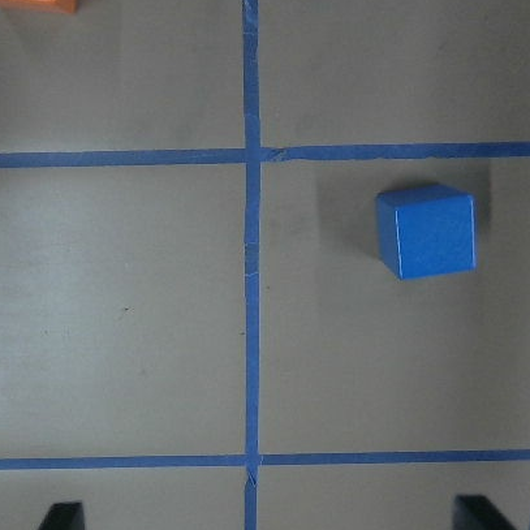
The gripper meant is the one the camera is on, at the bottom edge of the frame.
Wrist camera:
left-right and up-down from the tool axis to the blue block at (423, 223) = 4.5 inches to the right; 3.0 inches up
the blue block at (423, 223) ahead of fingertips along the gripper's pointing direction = 8.9 inches
